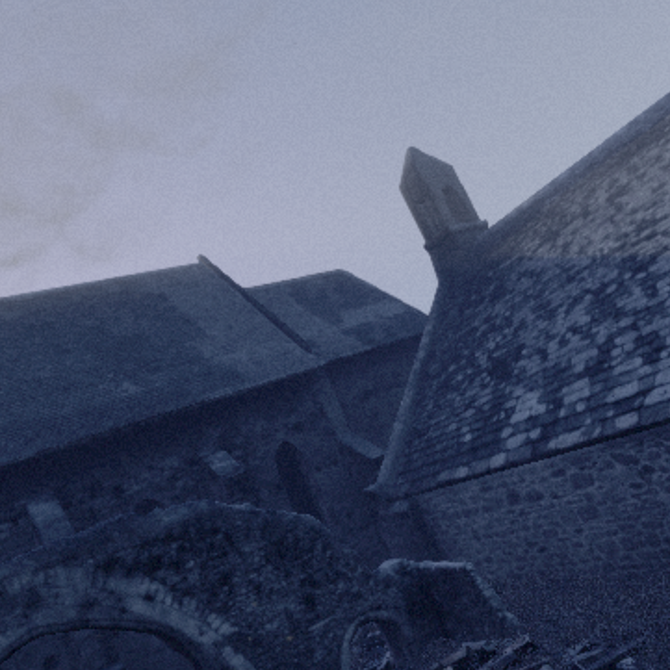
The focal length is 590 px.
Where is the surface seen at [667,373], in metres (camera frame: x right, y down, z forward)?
(5.56, 0.69, 10.39)

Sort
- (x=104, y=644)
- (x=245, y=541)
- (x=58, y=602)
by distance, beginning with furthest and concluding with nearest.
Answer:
(x=104, y=644), (x=245, y=541), (x=58, y=602)

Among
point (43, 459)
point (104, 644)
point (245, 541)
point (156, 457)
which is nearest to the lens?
point (245, 541)

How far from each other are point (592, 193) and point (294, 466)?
35.4 ft

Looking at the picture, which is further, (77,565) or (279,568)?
(279,568)

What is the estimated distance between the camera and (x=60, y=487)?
13570 mm

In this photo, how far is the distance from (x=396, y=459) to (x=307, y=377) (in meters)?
3.84

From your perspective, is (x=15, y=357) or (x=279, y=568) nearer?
(x=279, y=568)

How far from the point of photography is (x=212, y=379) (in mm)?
16976

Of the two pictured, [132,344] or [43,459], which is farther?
[132,344]

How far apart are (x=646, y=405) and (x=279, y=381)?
9.83 meters

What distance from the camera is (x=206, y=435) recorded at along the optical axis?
15963mm

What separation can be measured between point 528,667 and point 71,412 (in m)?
11.7

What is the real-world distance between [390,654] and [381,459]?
224 inches

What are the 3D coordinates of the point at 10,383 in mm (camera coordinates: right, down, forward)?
(-8732, 1325, 15331)

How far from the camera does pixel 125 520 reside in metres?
9.94

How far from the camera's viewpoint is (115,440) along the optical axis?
1467 centimetres

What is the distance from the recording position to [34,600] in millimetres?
8821

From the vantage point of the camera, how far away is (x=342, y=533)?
16.8 metres

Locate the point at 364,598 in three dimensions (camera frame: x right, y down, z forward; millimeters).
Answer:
(543, 5086, 11257)

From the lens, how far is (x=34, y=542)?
12832 mm

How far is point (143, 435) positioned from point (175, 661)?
545 centimetres

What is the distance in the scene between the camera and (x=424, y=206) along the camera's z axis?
68.7ft
